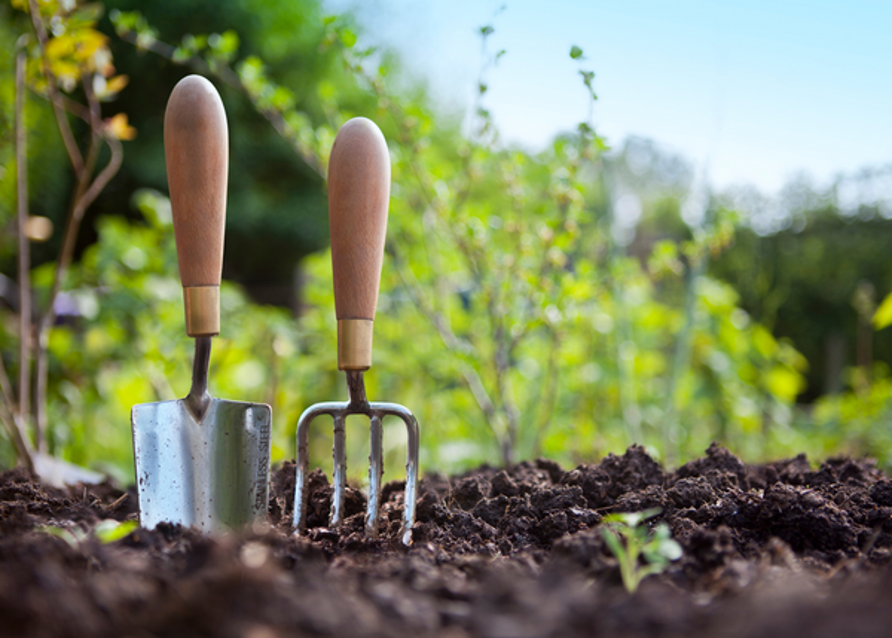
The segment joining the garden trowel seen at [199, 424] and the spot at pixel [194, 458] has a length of 2 centimetres.
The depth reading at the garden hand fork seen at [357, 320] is 45 centimetres.
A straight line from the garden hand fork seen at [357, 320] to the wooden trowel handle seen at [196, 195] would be 11 centimetres long.
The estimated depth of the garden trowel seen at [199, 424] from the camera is 47 centimetres.
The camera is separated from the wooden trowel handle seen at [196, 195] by 44 centimetres.
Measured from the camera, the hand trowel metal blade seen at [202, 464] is 46 centimetres away.
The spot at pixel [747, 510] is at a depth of 40 centimetres.
